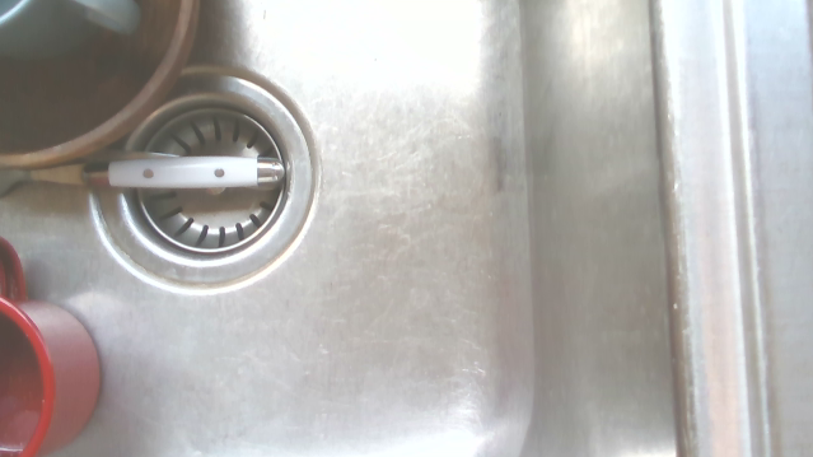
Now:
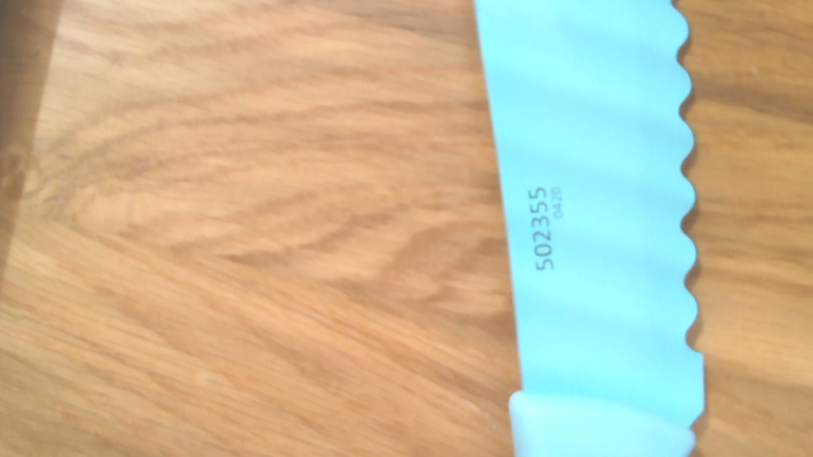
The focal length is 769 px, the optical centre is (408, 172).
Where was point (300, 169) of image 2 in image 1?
out of view
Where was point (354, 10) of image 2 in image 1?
out of view
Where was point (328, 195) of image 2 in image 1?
out of view
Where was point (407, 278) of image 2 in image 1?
out of view
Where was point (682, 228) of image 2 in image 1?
out of view
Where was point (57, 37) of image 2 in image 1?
out of view
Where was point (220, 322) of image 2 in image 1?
out of view
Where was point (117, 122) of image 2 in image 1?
out of view
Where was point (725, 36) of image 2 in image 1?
out of view
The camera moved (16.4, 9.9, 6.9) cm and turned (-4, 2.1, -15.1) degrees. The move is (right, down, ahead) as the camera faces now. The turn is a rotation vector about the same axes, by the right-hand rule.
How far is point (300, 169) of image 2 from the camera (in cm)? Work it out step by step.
Same point in image 1: out of view, so can't triangulate
Depth: about 14.1 cm
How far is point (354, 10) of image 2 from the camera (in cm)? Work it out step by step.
Same point in image 1: out of view, so can't triangulate
Depth: about 14.1 cm
